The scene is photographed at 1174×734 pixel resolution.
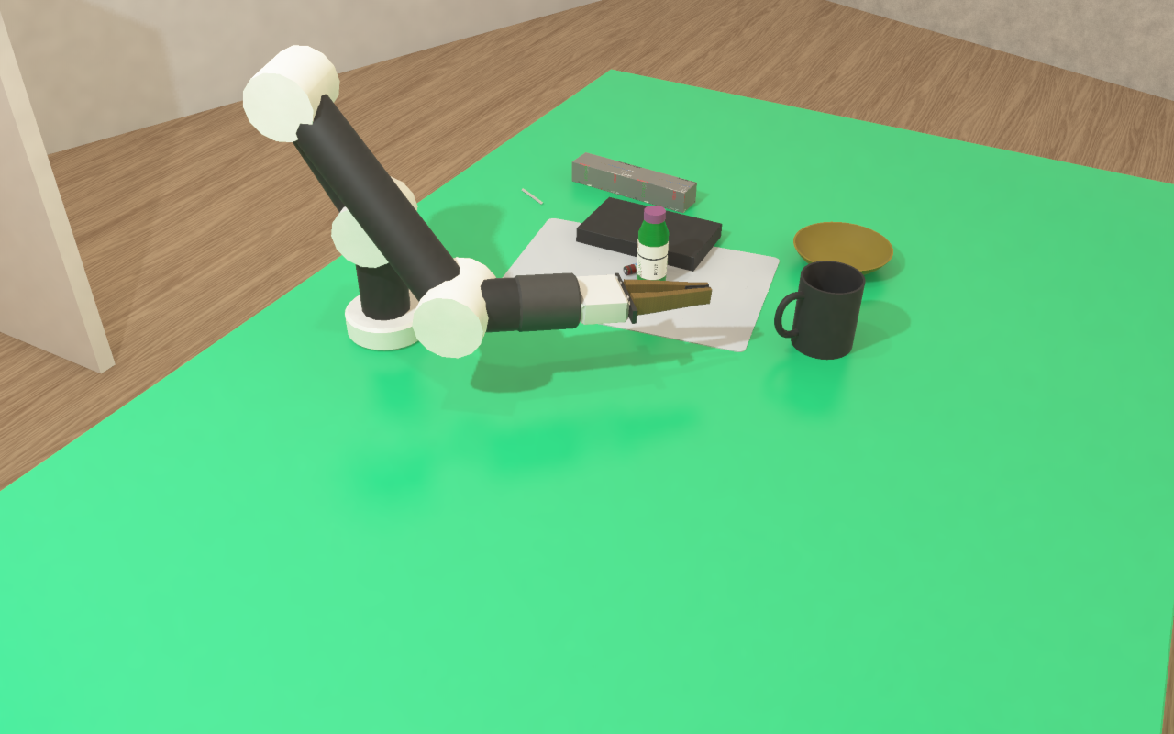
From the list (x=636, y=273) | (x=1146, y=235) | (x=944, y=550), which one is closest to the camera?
(x=944, y=550)

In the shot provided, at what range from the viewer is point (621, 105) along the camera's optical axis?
6.662 ft

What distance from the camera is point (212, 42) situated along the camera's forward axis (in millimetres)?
3830

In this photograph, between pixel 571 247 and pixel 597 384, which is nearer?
pixel 597 384

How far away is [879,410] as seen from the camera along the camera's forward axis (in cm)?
127.1

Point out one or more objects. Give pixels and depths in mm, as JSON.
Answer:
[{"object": "mug", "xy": [823, 311], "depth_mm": 1314}]

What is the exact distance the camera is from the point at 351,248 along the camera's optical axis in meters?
1.279

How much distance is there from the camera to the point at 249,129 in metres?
3.793

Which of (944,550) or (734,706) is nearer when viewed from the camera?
(734,706)

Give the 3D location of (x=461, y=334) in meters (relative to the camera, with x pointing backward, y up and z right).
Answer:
(-1.191, 0.038, -0.145)

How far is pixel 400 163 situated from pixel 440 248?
248.3 centimetres

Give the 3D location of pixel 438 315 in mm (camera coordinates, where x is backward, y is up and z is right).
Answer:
(-1179, 59, -169)

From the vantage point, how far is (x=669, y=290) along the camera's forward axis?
1.289 m

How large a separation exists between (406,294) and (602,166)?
1.679 feet

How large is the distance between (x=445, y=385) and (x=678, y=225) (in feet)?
1.619

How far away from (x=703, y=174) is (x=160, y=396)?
0.967m

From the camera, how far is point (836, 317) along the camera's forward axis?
1316mm

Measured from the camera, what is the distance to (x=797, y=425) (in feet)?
4.091
